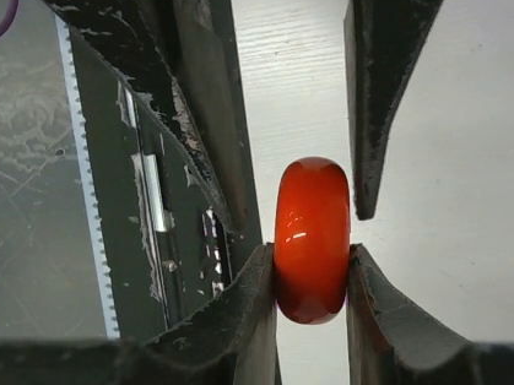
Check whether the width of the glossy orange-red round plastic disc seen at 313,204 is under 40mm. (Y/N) Y.
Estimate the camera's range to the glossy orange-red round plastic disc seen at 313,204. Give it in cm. Approximately 12.4cm.
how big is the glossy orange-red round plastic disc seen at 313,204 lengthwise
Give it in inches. Approximately 1.8in.
